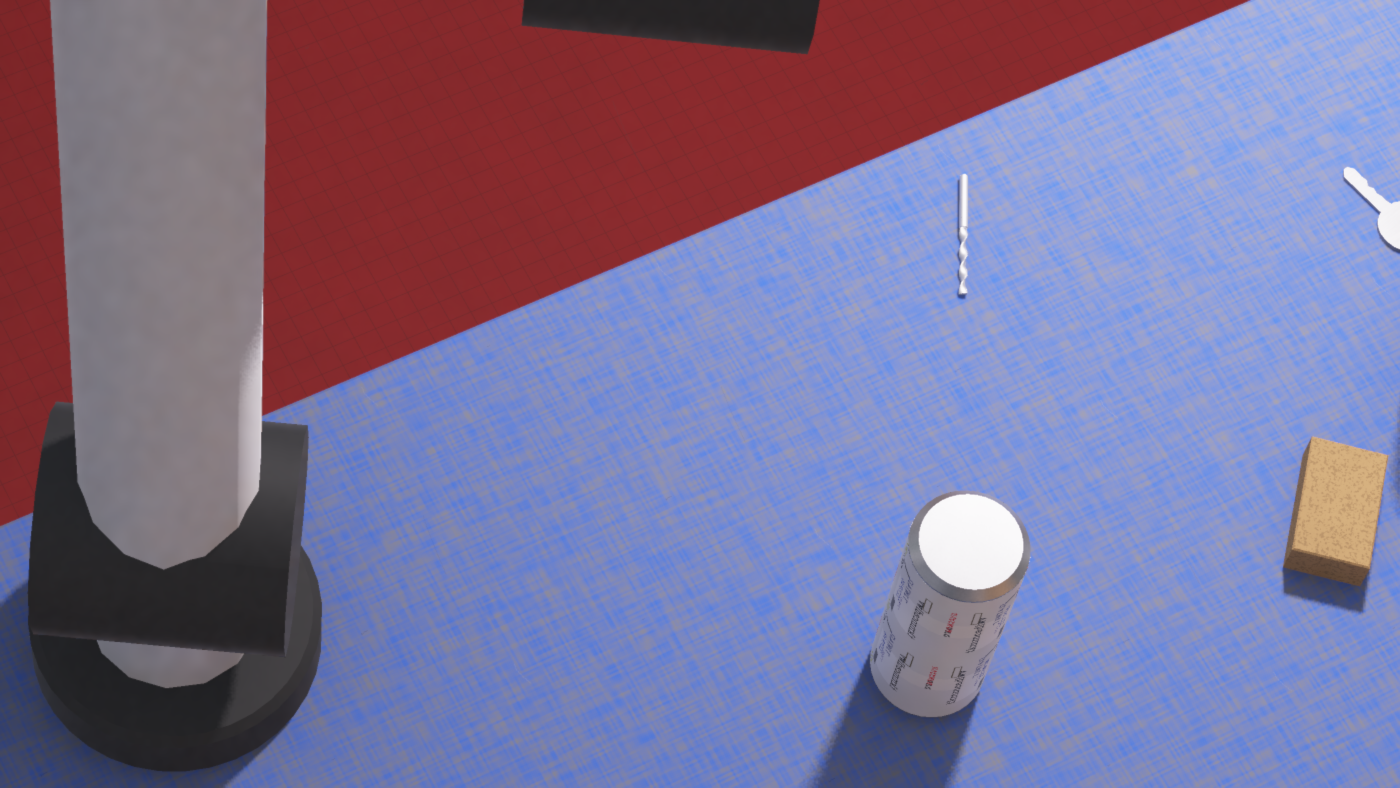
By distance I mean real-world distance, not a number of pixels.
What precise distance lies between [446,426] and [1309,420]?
0.412 m

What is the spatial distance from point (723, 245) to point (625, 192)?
2.810 ft

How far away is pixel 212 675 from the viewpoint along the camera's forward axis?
5.712ft

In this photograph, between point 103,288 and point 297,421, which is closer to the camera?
point 103,288

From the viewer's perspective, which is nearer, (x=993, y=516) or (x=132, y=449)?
(x=132, y=449)

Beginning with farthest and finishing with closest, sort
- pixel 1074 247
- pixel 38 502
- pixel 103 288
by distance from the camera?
1. pixel 1074 247
2. pixel 38 502
3. pixel 103 288

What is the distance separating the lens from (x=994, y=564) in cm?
169.5

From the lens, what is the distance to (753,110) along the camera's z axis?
2.804 m

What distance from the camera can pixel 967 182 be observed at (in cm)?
193.6

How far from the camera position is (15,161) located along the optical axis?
2.728m

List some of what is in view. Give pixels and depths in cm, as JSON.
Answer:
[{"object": "box", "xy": [1335, 511], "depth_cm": 185.1}]

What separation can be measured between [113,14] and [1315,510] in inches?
28.54

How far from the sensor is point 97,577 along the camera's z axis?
64.61 inches

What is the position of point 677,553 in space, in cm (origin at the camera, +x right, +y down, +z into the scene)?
(-1.0, 7.4, 183.3)

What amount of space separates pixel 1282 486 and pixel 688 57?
102.3 centimetres

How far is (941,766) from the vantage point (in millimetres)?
1795

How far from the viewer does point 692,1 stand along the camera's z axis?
144.4cm

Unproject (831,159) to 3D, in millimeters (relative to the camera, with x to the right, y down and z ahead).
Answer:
(93, -165, 2791)
